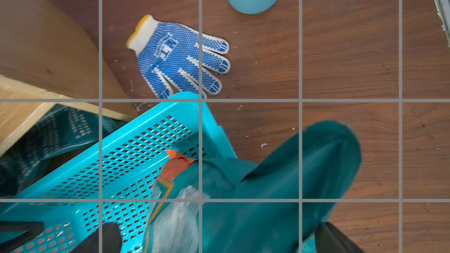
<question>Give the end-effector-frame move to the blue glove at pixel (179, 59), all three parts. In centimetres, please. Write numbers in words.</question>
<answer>Six centimetres left, one centimetre up, thirty-three centimetres forward</answer>
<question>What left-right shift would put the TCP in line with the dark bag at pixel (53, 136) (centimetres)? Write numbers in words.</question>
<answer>Twenty-four centimetres left</answer>
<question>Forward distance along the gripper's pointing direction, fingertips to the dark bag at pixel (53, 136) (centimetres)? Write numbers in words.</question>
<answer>Twenty centimetres</answer>
